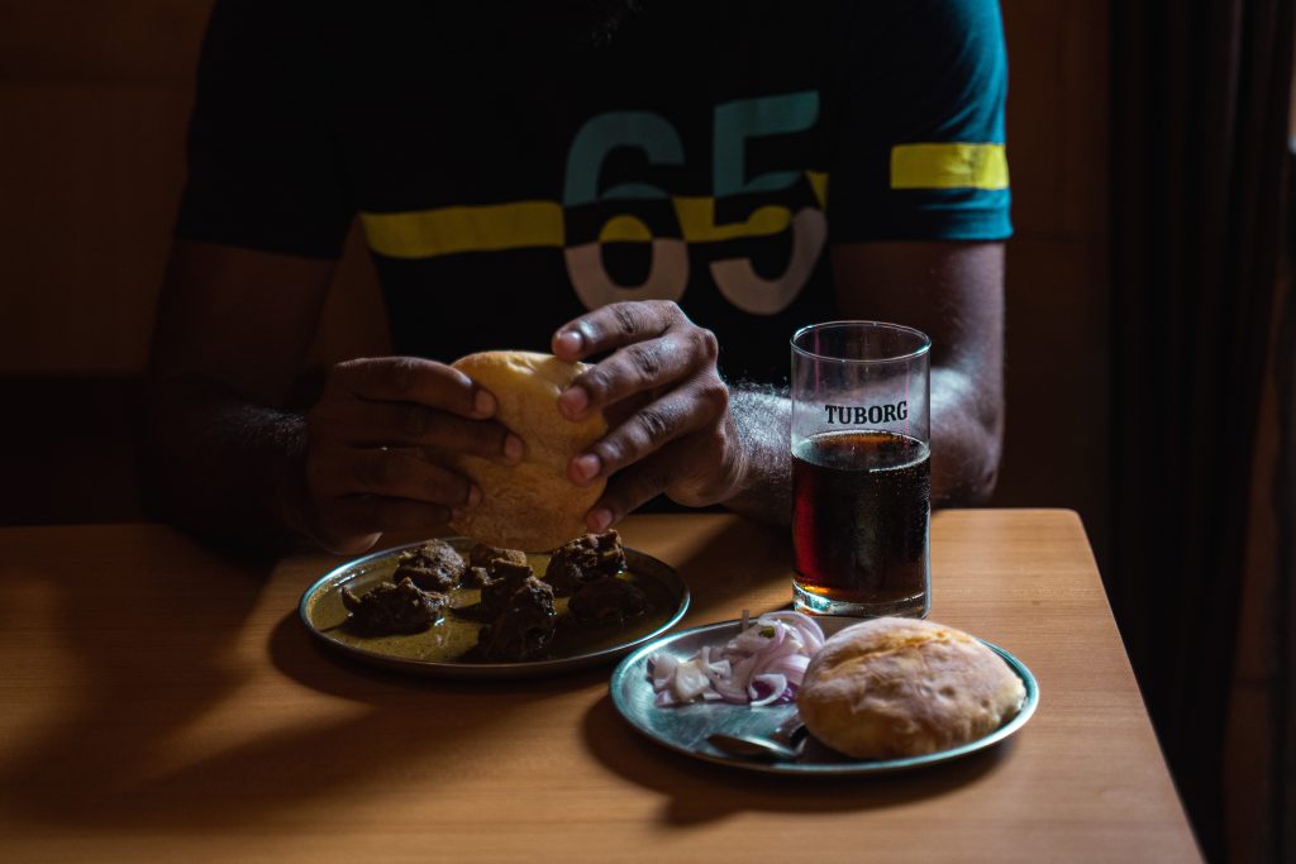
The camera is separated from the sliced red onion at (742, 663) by 40.0 inches.
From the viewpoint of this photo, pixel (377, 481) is 43.0 inches away.
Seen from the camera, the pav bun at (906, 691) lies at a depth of 37.2 inches.
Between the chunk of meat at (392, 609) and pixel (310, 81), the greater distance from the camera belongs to pixel (310, 81).
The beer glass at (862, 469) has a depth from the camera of 41.9 inches.
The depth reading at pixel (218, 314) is 59.1 inches.
